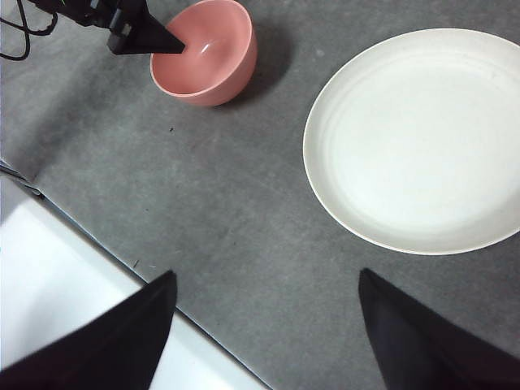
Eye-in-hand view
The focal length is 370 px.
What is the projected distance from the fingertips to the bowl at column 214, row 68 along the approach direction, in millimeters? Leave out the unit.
347
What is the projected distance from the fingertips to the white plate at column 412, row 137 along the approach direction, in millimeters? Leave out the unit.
210
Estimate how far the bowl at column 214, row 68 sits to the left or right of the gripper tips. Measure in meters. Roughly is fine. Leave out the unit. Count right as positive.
-0.06
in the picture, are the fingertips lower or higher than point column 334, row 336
higher
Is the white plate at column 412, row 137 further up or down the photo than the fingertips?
up
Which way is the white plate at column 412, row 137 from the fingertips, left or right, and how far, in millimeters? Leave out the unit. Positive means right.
126
